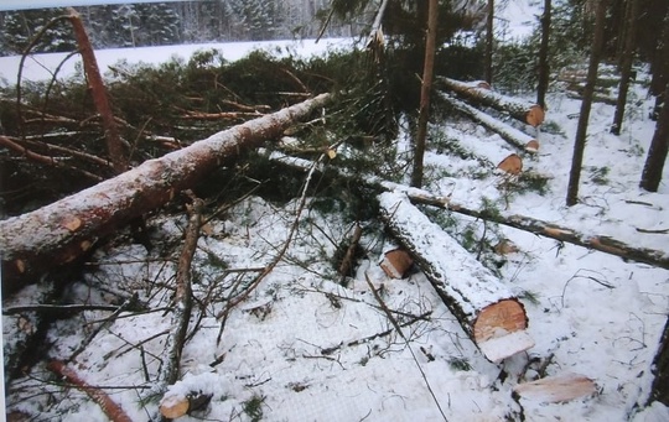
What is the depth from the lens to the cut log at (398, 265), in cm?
246.9
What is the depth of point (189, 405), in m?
1.58
